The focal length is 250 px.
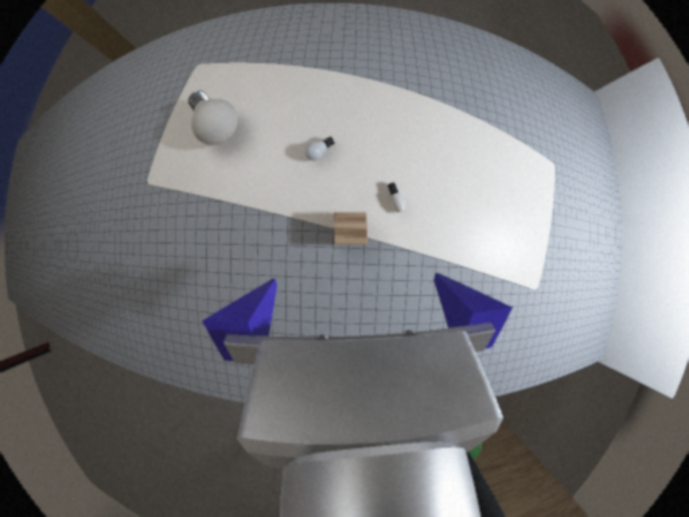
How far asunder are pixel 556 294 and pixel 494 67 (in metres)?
0.380

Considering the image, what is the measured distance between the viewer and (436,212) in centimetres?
27.1

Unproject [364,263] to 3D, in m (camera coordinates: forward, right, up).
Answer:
(0.276, 0.022, -0.005)

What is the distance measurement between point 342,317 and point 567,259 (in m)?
0.370

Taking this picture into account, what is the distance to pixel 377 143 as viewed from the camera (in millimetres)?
265

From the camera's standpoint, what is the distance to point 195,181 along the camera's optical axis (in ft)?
0.862

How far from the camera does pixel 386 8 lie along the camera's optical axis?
0.251m

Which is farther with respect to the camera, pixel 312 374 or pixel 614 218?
pixel 614 218

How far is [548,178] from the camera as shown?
0.271 metres

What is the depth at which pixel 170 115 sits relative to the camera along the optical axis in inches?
10.11

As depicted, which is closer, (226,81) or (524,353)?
(226,81)

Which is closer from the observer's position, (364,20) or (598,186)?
(364,20)

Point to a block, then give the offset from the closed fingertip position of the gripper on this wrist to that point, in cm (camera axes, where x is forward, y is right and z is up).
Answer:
(350, 228), offset (9.5, -0.1, 4.2)

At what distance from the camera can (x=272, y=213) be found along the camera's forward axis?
27.0cm

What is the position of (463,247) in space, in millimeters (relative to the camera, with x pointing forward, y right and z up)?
(275, 145, 14)

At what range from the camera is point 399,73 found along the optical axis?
0.261 metres

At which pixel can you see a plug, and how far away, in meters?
[396,198], 0.255 meters

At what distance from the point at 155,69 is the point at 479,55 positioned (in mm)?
557

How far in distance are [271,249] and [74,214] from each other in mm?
444

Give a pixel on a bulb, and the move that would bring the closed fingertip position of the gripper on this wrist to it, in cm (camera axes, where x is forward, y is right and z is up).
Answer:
(318, 148), offset (10.1, -3.5, 13.1)
